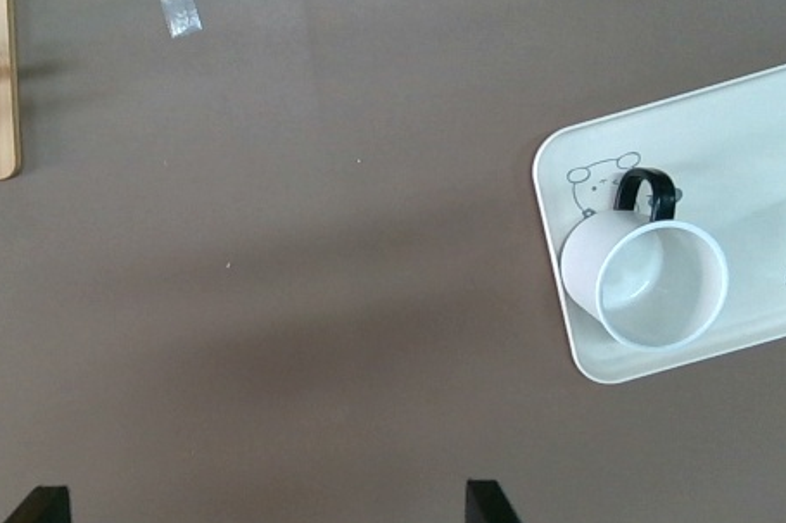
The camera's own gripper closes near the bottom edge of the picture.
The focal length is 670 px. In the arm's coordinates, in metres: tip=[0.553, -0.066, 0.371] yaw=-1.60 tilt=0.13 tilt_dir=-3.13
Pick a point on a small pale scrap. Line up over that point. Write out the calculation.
Small pale scrap: pixel (180, 12)
Going straight down, the gripper lands at: (298, 222)
Gap right in the picture ≈ -0.083 m
Gap up in the picture ≈ 0.161 m
Picture right, in the arm's axes = (cos(yaw), sin(yaw)) = (cos(-1.60), sin(-1.60)) = (-0.029, -1.000)
Picture up, in the arm's axes = (-sin(yaw), cos(yaw)) = (1.000, -0.029)
Move = gap right * picture right + gap up * picture up = -0.083 * (-0.029, -1.000) + 0.161 * (1.000, -0.029) = (0.163, 0.078) m
Target = tip + move = (0.553, -0.066) + (0.163, 0.078) = (0.716, 0.012) m
Length of the move = sqrt(0.163^2 + 0.078^2) = 0.181 m
Lined up before moving (within 0.02 m)? 0.181 >= 0.02, so no
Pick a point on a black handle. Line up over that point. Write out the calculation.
Black handle: pixel (664, 199)
Going straight down, the gripper lands at: (298, 222)
Gap right in the picture ≈ 0.253 m
Gap up in the picture ≈ 0.023 m
Picture right, in the arm's axes = (cos(yaw), sin(yaw)) = (cos(-1.60), sin(-1.60)) = (-0.029, -1.000)
Picture up, in the arm's axes = (-sin(yaw), cos(yaw)) = (1.000, -0.029)
Move = gap right * picture right + gap up * picture up = 0.253 * (-0.029, -1.000) + 0.023 * (1.000, -0.029) = (0.016, -0.254) m
Target = tip + move = (0.553, -0.066) + (0.016, -0.254) = (0.569, -0.320) m
Length of the move = sqrt(0.016^2 + (-0.254)^2) = 0.255 m
Lined up before moving (within 0.02 m)? 0.255 >= 0.02, so no
